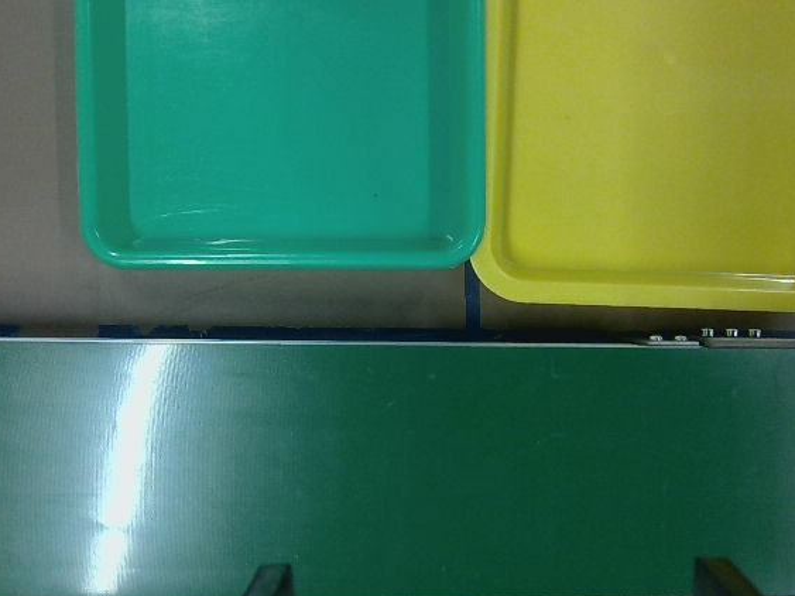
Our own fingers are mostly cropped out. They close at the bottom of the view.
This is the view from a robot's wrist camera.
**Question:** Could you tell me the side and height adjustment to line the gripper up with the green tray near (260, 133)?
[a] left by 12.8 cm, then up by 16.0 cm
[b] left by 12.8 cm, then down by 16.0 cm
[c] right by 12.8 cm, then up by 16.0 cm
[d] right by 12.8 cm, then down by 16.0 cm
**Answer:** a

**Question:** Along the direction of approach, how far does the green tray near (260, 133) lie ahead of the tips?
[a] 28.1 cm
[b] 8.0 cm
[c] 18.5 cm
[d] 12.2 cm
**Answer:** a

